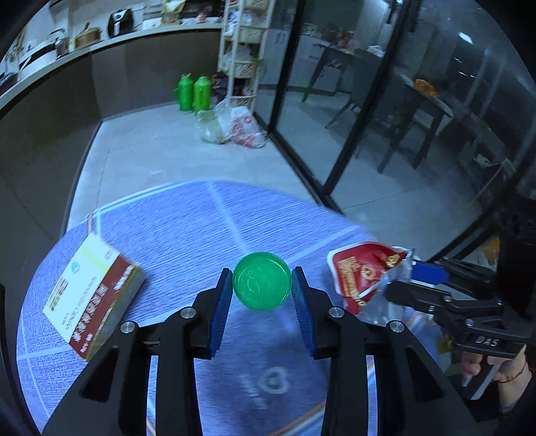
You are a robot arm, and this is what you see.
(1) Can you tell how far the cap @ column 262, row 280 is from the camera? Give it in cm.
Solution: 11.2 cm
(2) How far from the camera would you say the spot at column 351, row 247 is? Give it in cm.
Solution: 16.6 cm
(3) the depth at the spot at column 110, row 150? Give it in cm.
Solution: 108.5 cm
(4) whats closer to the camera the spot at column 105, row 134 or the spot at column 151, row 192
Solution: the spot at column 151, row 192
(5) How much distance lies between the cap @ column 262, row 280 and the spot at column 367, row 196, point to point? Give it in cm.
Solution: 84.9 cm
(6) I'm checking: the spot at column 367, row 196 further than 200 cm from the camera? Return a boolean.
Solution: false
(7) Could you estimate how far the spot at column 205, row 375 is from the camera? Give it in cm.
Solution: 13.6 cm
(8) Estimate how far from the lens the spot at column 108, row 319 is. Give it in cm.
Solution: 12.2 cm
